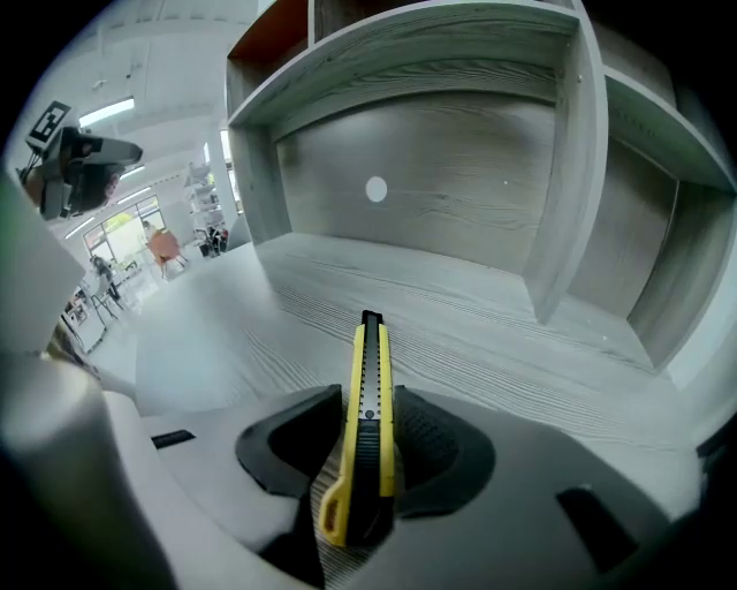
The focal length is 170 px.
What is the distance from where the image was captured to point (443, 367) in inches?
4.66

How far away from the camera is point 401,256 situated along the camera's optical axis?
28.8cm

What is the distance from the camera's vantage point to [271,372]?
12.3cm

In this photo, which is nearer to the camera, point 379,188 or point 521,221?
point 521,221

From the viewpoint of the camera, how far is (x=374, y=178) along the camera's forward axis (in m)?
0.291

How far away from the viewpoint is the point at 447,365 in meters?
0.119

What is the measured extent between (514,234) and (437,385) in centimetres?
26.2

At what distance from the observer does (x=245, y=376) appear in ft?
0.392

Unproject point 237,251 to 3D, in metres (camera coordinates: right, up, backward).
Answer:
(-0.364, 0.132, -0.405)

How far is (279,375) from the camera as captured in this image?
0.122 m

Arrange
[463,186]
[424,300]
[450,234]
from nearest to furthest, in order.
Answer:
1. [424,300]
2. [463,186]
3. [450,234]

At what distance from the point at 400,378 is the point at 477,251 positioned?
25.9 centimetres

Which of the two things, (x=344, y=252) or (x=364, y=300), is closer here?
(x=364, y=300)

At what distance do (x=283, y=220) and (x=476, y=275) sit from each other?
0.524m

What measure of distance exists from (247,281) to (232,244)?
0.716 meters

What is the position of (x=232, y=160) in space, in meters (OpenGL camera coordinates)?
(-0.330, 0.334, -0.284)

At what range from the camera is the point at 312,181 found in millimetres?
364

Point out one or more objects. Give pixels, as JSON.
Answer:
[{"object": "knife", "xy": [370, 392]}]
